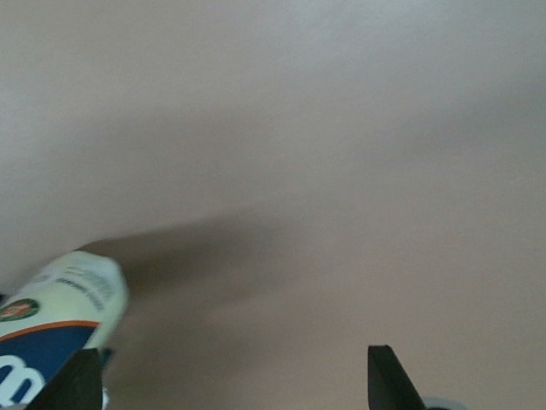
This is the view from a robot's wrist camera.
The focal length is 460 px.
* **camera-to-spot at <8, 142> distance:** 14 inches
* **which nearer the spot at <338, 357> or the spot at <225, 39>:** the spot at <225, 39>
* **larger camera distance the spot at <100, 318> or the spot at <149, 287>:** the spot at <149, 287>
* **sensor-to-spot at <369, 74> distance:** 14 inches
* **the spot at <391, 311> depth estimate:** 17 inches
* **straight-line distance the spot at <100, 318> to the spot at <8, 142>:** 6 inches
